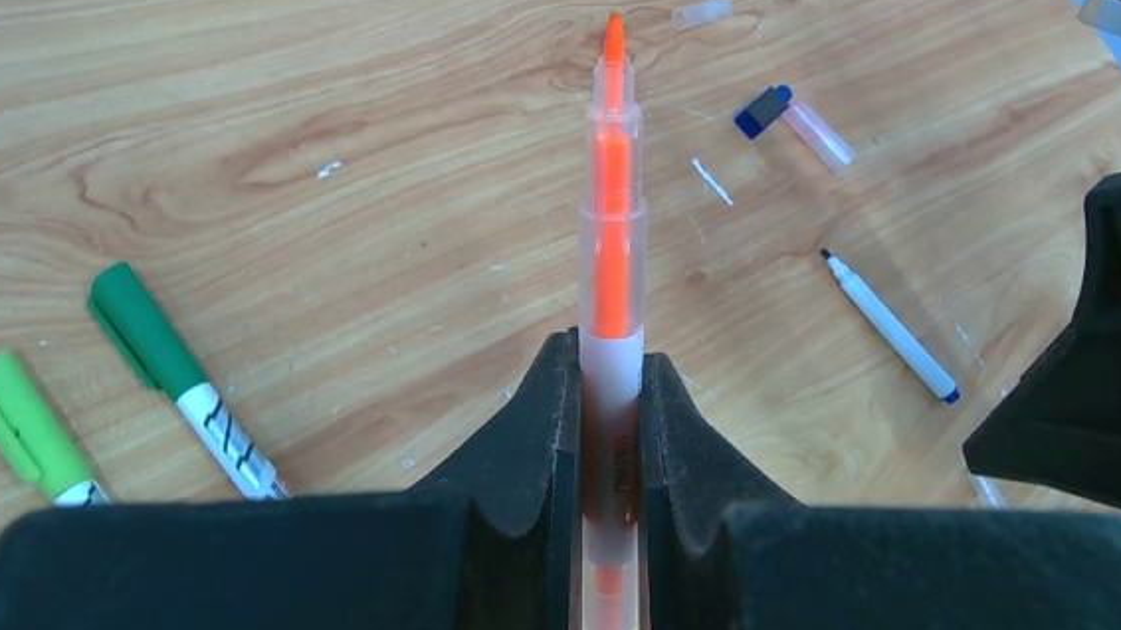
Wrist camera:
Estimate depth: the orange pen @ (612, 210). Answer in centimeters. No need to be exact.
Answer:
Depth: 10 centimeters.
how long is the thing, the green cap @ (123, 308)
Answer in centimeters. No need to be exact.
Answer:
It comes to about 4 centimeters.
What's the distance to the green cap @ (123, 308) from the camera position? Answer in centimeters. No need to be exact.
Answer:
It's about 21 centimeters away.
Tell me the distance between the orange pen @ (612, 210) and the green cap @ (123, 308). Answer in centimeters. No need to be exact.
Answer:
Around 18 centimeters, point to point.
